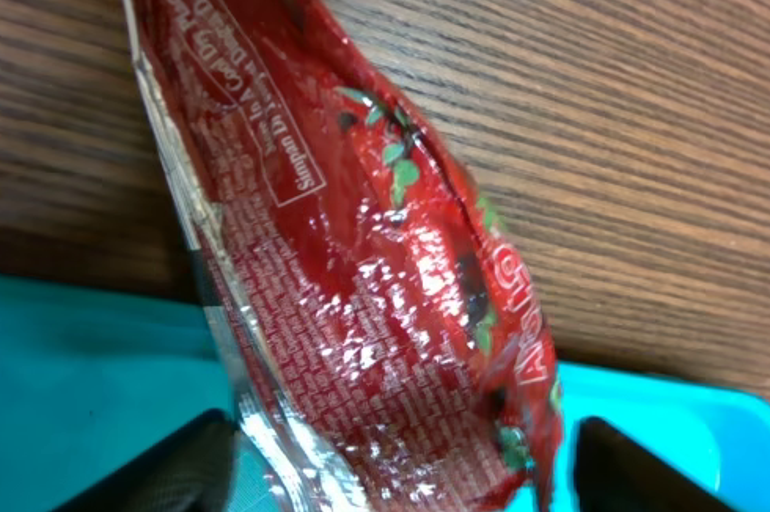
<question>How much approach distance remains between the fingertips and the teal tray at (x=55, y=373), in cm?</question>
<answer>1.1 centimetres</answer>
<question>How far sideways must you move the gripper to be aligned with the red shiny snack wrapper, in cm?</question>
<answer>left by 0.8 centimetres</answer>
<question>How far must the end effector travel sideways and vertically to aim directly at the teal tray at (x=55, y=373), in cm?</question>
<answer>left by 7.0 centimetres, up by 0.6 centimetres</answer>
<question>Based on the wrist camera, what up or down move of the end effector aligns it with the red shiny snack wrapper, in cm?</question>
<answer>up by 4.5 centimetres</answer>
